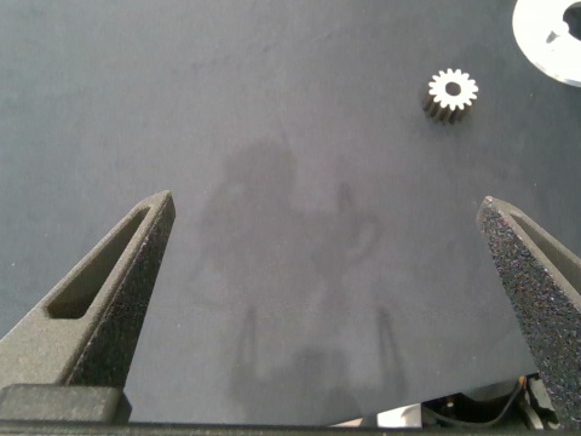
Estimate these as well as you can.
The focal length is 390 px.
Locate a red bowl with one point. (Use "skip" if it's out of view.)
skip
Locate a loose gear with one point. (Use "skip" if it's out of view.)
(453, 90)
